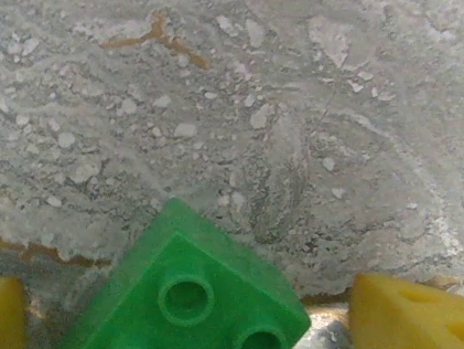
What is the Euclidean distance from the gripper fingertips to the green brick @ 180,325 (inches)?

0.9 in

